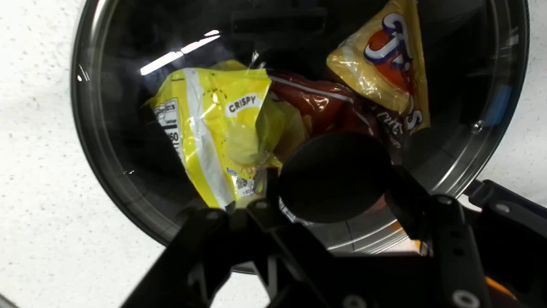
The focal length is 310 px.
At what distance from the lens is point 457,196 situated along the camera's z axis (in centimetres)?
24.0

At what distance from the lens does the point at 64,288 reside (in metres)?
0.35

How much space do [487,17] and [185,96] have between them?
20.4 centimetres

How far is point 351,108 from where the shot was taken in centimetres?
22.3

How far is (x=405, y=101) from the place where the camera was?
0.720ft

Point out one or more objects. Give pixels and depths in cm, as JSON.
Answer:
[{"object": "dark red bag", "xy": [316, 99], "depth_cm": 22.3}, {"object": "yellow chip bag", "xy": [213, 124], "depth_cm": 19.3}]

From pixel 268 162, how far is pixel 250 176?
0.047 feet

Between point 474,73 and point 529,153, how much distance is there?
18.3 centimetres

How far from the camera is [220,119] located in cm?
19.0

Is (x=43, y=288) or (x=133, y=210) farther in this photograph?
(x=43, y=288)

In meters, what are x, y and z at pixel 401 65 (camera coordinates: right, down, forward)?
(0.087, -0.061, 0.217)

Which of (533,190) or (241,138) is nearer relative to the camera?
(241,138)

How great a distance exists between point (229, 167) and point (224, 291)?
0.840ft

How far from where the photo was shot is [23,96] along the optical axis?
0.783 feet

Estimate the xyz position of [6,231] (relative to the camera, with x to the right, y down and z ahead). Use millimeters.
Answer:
(-256, 74, 299)

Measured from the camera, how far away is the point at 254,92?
0.591 ft

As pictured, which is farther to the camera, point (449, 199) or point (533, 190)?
point (533, 190)

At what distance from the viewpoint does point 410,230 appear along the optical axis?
13.9cm
